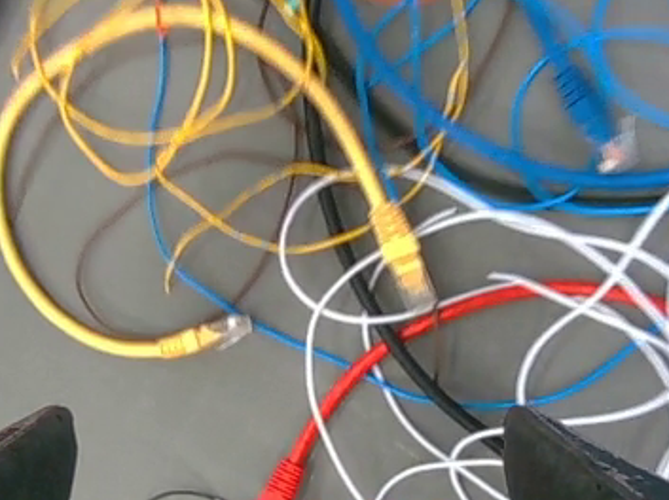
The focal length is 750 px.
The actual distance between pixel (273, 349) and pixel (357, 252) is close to 2.2 inches.
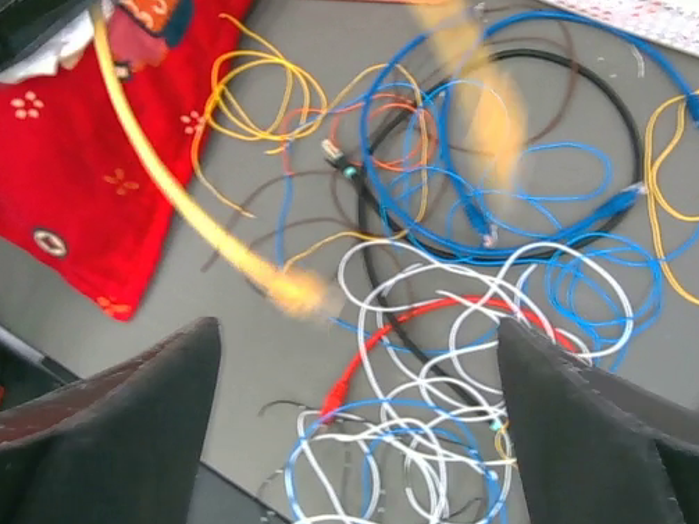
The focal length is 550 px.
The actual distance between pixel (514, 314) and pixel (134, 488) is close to 15.5 inches.
